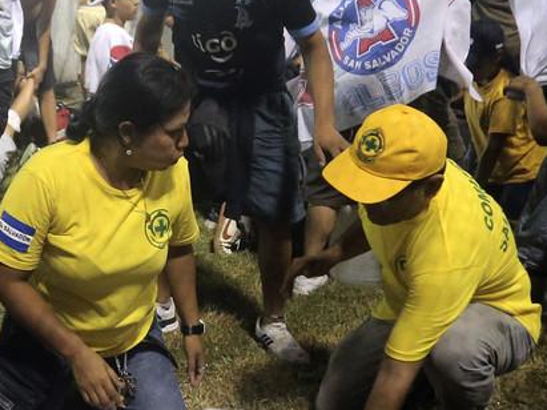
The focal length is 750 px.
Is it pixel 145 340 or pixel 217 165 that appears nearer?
pixel 145 340

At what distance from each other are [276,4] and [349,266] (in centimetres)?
187

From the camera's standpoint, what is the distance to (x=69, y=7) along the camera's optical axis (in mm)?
10242

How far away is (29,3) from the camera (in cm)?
739

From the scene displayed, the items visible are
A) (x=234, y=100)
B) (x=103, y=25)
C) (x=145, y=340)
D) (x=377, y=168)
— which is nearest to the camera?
(x=377, y=168)

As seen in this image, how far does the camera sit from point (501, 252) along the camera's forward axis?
2.99 metres

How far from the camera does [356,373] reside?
3.13 m

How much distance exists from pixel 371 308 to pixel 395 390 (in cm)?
194

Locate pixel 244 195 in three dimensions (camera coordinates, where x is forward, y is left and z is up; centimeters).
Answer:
(391, 16, 5)

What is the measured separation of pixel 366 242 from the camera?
328 centimetres

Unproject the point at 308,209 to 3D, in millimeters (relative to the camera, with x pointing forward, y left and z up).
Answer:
(4637, -197, -31)

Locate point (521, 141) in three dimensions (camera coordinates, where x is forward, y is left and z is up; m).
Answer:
(5.16, -1.60, 0.41)

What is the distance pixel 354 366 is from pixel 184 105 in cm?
134

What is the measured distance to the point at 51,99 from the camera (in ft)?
24.6

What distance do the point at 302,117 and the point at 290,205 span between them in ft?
4.24

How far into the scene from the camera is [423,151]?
8.27ft

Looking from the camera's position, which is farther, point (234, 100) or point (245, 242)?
point (245, 242)

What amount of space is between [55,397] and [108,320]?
44 cm

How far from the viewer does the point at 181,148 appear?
8.57ft

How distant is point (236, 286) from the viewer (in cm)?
472

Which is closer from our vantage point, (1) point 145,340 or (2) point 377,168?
(2) point 377,168

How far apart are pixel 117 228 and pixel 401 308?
115 cm

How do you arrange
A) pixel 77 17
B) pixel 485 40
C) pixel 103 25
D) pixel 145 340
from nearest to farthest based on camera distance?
1. pixel 145 340
2. pixel 485 40
3. pixel 103 25
4. pixel 77 17
